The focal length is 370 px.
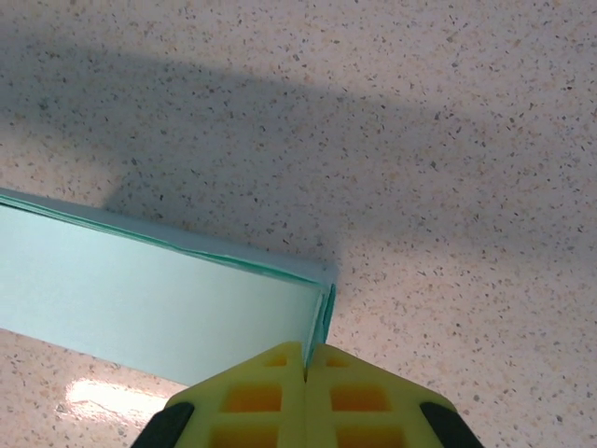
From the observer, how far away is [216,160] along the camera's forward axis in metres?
0.231

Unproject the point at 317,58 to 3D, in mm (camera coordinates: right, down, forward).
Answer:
(12, -110, 236)

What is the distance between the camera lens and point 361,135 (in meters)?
0.231

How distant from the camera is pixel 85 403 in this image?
22.0 centimetres

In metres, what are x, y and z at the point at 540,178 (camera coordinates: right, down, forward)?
(0.152, -0.031, 0.228)

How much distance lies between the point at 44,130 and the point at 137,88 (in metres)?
0.066

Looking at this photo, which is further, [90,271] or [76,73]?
[76,73]

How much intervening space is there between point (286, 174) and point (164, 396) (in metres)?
0.155

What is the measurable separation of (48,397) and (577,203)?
348 mm

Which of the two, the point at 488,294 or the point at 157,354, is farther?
the point at 488,294

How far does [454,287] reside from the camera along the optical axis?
0.223 metres

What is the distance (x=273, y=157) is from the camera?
0.231m

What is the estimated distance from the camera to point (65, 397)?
0.220 m

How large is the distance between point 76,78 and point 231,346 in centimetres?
22.5

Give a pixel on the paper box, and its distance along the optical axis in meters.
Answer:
(159, 294), 0.107 meters

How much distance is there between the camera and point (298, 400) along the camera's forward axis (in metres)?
0.064

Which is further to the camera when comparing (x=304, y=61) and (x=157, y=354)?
(x=304, y=61)

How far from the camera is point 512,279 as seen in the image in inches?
8.77
